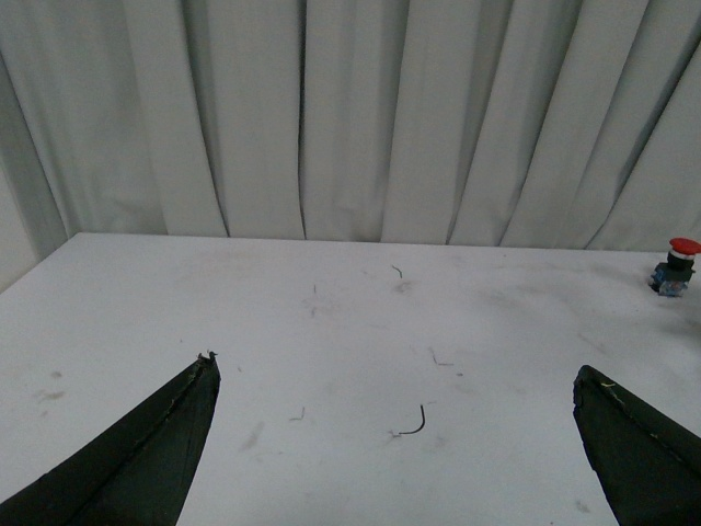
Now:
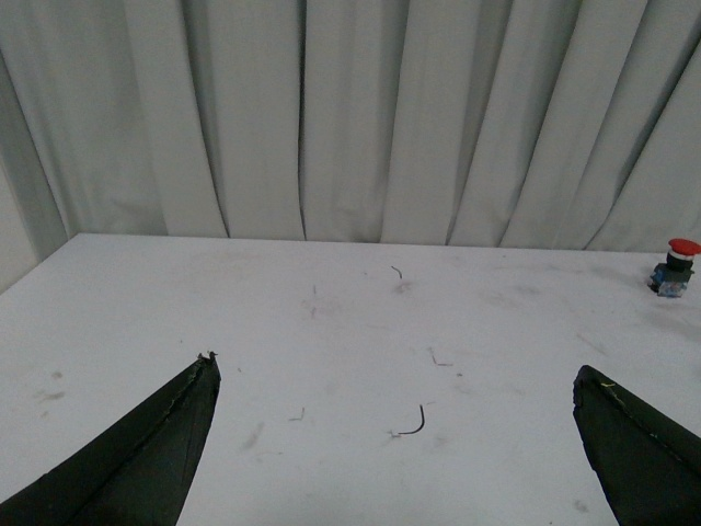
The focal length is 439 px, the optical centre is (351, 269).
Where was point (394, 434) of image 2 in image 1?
[395, 434]
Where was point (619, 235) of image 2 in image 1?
[619, 234]
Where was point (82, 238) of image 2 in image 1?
[82, 237]
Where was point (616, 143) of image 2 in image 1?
[616, 142]
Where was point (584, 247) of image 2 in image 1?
[585, 246]
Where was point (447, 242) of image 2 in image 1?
[447, 242]
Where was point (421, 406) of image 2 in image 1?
[421, 405]
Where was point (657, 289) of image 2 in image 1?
[658, 289]
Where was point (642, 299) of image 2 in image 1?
[643, 299]
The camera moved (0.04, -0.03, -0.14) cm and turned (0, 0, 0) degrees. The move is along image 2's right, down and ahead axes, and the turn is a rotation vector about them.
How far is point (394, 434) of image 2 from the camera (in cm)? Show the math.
In image 1: (395, 434)
Lens distortion: small
Without the rotation = (395, 434) rotated by (0, 0, 0) degrees = (395, 434)
Shift in x = 395 - 394 = 1 px, too small to triangulate
Depth by eye ≈ 39.7 cm
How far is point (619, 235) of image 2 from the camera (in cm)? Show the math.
In image 1: (619, 234)
Lens distortion: small
Without the rotation = (619, 234) rotated by (0, 0, 0) degrees = (619, 234)
Shift in y = 234 - 235 = -1 px, too small to triangulate
Depth by eye ≈ 69.4 cm
